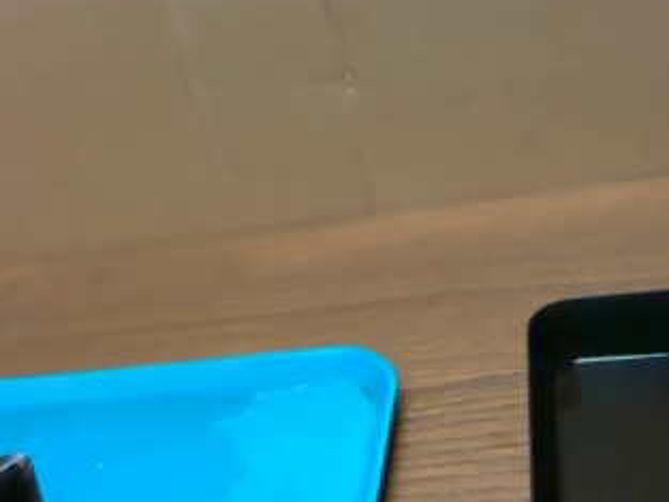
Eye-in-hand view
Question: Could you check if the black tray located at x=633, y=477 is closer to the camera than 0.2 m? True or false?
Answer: false

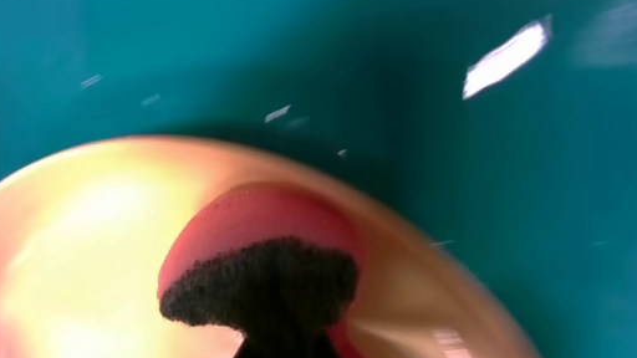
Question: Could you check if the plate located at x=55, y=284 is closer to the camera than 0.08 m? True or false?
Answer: false

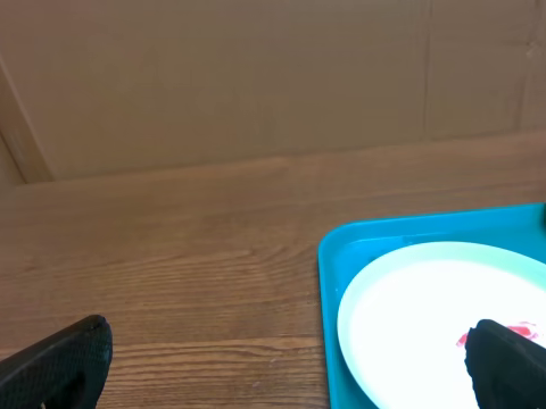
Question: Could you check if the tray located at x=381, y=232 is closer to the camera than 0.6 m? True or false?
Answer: true

